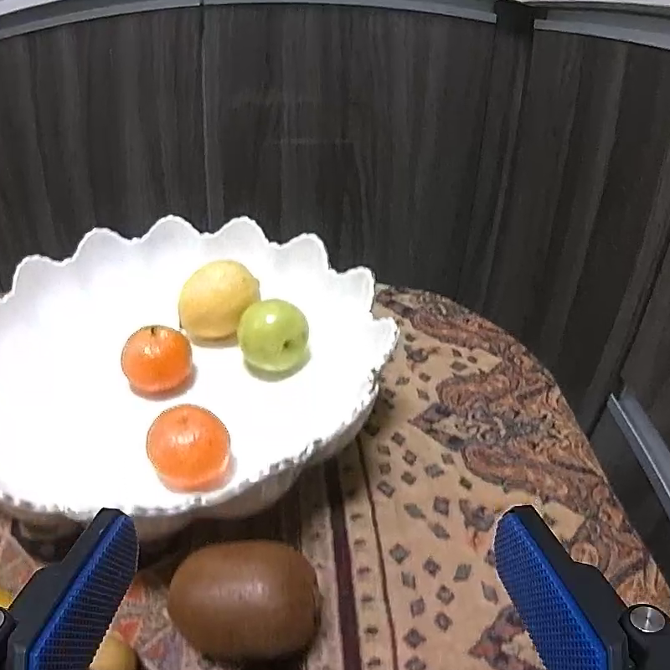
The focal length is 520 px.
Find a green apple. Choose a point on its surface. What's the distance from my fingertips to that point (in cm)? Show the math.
Where the fingertips would meet: pixel (319, 512), depth ≈ 12.9 cm
Green apple: pixel (272, 327), depth ≈ 32.6 cm
Forward = object depth − fingertip depth = 32.6 − 12.9 = 19.7 cm
Right of the fingertips ≈ -2.8 cm
Down from the fingertips ≈ -6.3 cm
Straight-line distance = √(forward² + right² + down²) = √(19.7² + (-2.8)² + (-6.3)²) = 20.9 cm
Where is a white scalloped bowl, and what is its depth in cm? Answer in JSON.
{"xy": [44, 419], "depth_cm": 30.2}
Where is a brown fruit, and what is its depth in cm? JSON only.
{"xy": [239, 600], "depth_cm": 17.9}
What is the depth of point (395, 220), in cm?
75.1
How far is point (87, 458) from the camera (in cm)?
28.3
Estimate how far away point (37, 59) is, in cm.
56.5
